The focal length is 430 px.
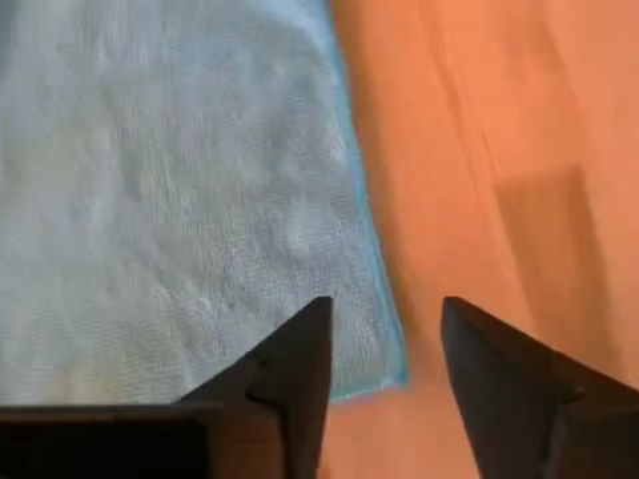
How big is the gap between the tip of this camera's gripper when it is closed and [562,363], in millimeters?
46

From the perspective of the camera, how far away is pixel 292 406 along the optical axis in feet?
0.203

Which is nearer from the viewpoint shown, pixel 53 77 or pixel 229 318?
pixel 229 318

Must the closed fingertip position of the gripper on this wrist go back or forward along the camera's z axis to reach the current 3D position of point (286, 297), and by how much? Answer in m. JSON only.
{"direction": "forward", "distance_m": 0.048}

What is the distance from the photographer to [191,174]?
0.571ft

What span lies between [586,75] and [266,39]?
125 millimetres

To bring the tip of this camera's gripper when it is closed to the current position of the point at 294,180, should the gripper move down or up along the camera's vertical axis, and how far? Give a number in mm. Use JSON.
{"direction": "up", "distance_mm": 43}

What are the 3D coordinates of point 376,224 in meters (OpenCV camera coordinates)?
(0.021, -0.006, 0.156)

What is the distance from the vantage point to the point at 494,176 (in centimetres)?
15.1

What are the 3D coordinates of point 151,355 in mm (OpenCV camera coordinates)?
(-61, 43, 162)

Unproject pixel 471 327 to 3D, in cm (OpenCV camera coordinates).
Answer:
(3.1, 1.8, 8.4)

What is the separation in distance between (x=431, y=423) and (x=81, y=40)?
213mm

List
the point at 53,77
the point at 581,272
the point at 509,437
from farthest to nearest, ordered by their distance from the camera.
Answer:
the point at 53,77 > the point at 581,272 > the point at 509,437

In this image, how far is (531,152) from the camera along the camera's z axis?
150mm

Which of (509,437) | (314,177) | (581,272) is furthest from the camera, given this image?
(314,177)

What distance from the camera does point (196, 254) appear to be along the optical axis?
167 mm

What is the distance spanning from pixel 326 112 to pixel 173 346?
105 millimetres

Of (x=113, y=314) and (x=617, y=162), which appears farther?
(x=113, y=314)

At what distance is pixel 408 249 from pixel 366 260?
15mm

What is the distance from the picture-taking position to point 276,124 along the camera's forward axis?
17.1 cm

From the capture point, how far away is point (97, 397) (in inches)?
6.40

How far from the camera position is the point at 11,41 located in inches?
8.08

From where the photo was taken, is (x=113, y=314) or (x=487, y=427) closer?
(x=487, y=427)

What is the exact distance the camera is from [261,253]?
0.162 m

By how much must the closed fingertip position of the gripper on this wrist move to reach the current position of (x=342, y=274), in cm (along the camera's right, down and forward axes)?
(-1.0, -0.8, 4.6)

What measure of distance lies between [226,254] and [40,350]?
0.080m

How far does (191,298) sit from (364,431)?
0.078m
